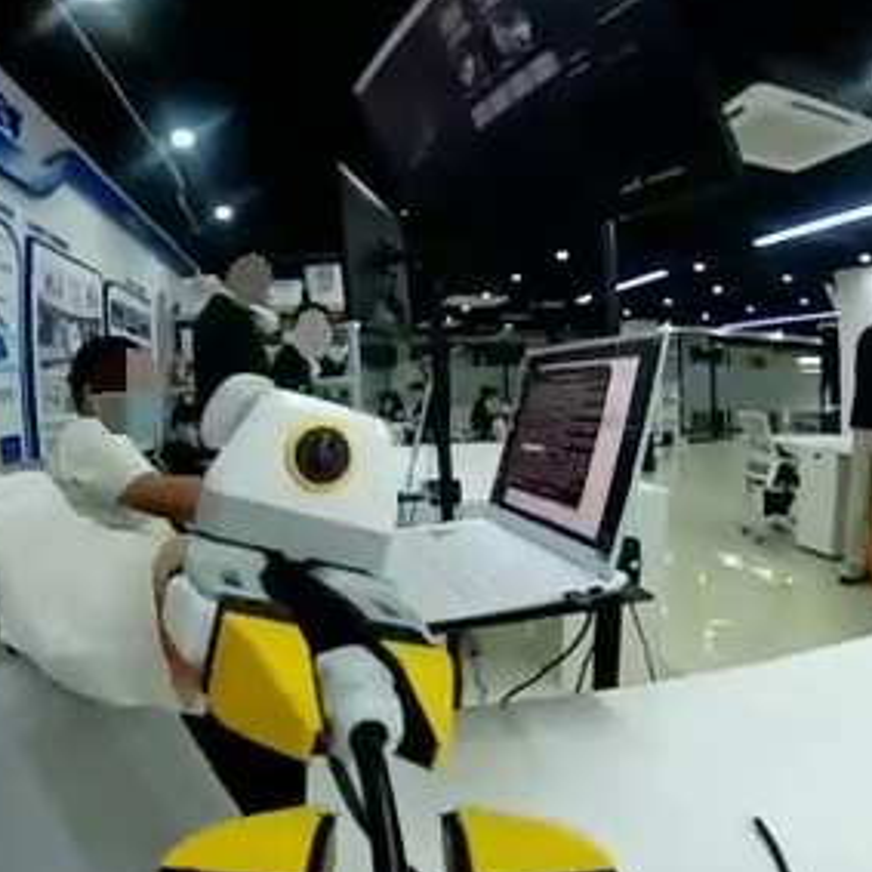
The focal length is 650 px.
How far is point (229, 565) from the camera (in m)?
0.230
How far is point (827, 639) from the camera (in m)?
2.278
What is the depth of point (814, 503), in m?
3.320
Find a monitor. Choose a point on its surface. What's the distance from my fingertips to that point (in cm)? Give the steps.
Where the fingertips would meet: pixel (419, 821), depth ≈ 12.5 cm
Monitor: pixel (571, 451), depth ≈ 70.3 cm
Ahead = object depth - fingertip depth = 70.3 - 12.5 = 57.8 cm
Right of the fingertips ≈ 18.7 cm
Down from the fingertips ≈ -14.3 cm
Distance = √(ahead² + right² + down²) = √(57.8² + 18.7² + (-14.3)²) = 62.4 cm
